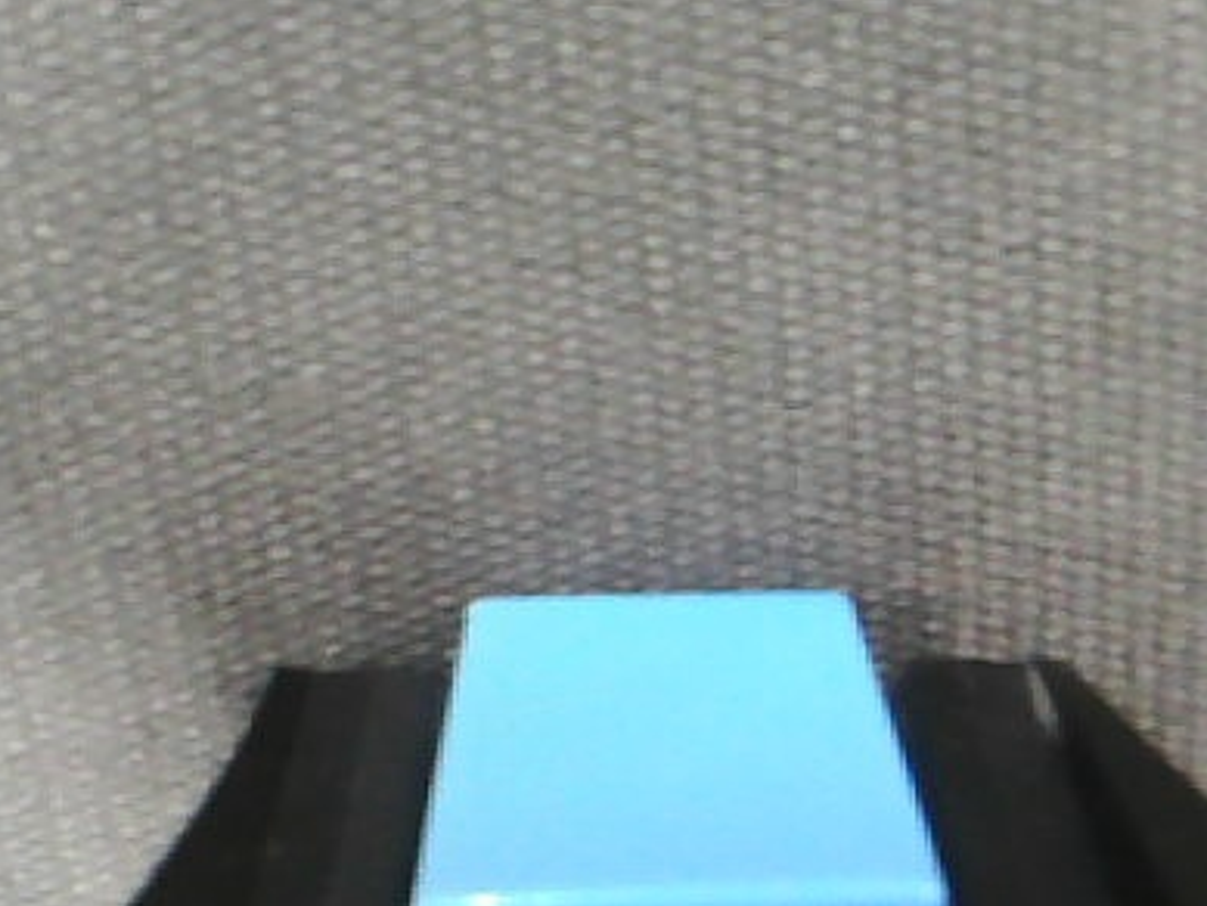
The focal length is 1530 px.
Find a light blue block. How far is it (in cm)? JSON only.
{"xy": [681, 873], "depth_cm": 8.1}
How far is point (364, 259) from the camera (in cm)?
10.9
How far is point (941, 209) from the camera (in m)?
0.109
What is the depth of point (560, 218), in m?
0.109
